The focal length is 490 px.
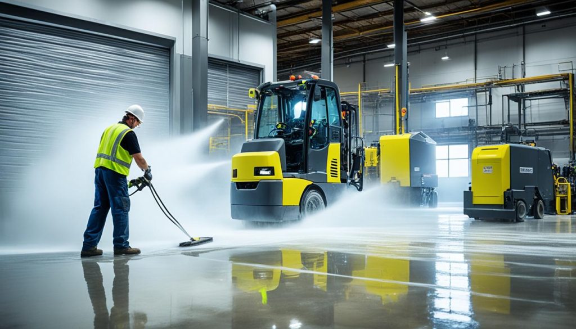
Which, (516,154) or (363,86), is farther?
(363,86)

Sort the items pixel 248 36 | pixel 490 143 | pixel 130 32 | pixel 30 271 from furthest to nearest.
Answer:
pixel 490 143, pixel 248 36, pixel 130 32, pixel 30 271

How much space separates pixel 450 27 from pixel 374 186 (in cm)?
1252

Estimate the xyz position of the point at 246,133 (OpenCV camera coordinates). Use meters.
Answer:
(-1.42, -1.07, 16.73)

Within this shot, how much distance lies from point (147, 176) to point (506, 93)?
858 inches

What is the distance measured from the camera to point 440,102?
25.8 m

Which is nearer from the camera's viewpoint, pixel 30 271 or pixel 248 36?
pixel 30 271

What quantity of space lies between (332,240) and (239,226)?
306 cm

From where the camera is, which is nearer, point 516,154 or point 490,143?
point 516,154

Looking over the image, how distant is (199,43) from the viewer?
38.8 ft

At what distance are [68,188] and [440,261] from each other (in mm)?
6807

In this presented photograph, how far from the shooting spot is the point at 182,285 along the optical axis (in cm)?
384

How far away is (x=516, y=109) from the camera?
2334cm

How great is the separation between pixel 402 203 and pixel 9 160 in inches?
418

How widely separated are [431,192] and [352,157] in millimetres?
7389

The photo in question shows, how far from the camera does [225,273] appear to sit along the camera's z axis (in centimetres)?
436

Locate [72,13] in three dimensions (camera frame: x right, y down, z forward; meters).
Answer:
(-4.56, -3.21, 10.47)

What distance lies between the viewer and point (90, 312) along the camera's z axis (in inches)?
118

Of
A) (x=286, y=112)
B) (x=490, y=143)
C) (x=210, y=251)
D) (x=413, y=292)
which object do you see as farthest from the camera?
(x=490, y=143)

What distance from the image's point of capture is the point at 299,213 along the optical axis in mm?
9031

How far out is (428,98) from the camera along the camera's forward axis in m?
25.8

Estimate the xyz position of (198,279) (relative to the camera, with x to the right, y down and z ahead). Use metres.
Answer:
(-0.74, 0.95, 4.09)

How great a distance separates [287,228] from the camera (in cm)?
905
